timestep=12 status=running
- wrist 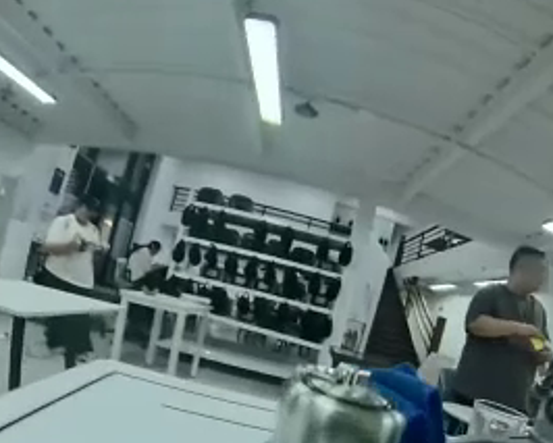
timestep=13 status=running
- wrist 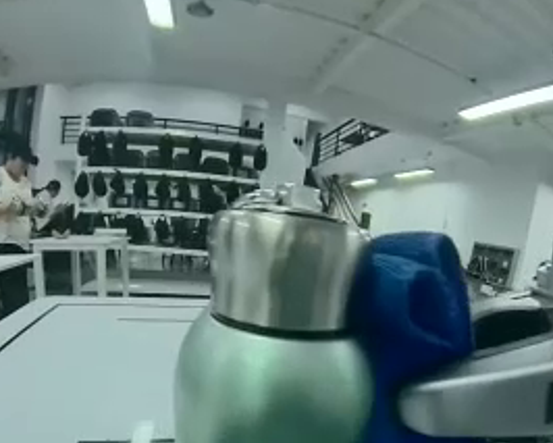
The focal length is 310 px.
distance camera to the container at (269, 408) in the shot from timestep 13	0.07 meters
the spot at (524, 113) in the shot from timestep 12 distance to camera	2.09 meters
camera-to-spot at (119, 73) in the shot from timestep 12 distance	3.18 meters
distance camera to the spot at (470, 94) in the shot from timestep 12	2.22 meters
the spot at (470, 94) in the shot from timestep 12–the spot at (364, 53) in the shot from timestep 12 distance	0.83 meters
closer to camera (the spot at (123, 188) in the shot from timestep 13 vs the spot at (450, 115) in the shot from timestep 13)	The spot at (123, 188) in the shot from timestep 13
